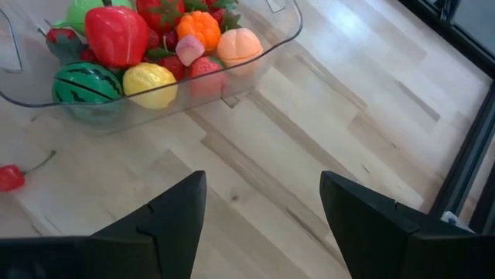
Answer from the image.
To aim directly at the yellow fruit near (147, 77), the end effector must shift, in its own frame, up.
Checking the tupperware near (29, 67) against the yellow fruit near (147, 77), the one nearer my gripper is the yellow fruit.
